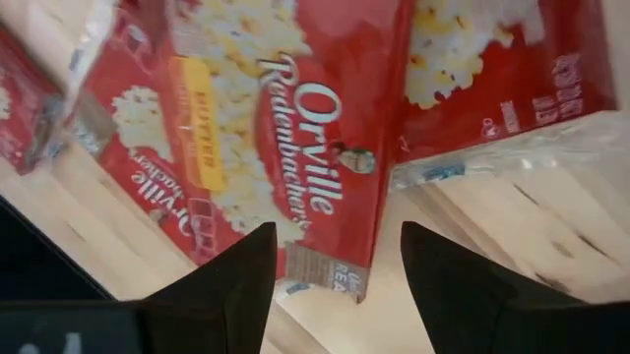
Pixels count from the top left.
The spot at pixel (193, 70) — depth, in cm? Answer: 12.9 cm
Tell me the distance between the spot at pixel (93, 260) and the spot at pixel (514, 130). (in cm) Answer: 35.7 cm
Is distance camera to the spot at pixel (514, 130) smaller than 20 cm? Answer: yep
